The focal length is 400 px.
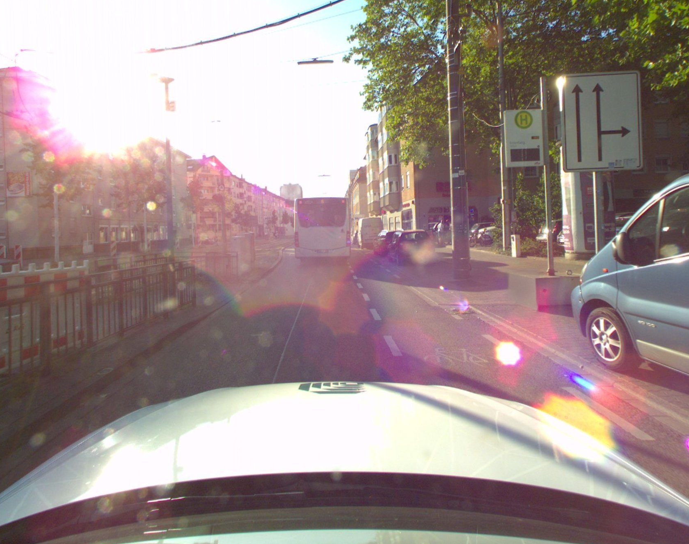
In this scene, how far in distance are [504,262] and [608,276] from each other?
10583 millimetres

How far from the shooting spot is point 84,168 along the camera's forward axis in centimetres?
1898

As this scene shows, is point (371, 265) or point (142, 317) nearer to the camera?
point (142, 317)

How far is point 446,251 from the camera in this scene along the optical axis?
2178 centimetres

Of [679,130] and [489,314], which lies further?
[679,130]

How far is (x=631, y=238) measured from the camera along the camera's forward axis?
12.8 feet

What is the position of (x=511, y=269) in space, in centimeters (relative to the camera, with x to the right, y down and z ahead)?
(506, -11, 1244)

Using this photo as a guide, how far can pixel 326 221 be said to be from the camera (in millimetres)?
17290

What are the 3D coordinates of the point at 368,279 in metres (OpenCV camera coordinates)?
(0.73, 0.20, 12.72)

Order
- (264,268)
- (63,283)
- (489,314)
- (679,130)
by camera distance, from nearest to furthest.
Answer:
(63,283)
(489,314)
(264,268)
(679,130)

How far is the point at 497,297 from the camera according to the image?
849 cm

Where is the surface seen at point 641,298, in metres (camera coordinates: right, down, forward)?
(2.71, 0.22, 3.82)

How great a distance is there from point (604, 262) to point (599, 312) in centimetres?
56

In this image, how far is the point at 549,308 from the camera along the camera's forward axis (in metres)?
7.32

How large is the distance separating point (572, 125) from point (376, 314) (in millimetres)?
4587

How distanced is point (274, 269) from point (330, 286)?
5.68 metres

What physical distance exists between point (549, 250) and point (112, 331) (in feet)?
24.4

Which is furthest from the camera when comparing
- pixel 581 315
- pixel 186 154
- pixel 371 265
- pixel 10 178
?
pixel 186 154

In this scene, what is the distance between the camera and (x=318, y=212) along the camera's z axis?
679 inches

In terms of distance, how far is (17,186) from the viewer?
1177 inches

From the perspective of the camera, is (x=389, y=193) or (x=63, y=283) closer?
(x=63, y=283)

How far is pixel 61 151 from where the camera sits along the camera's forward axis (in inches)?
676

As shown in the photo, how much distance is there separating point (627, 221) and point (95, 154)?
2241 centimetres
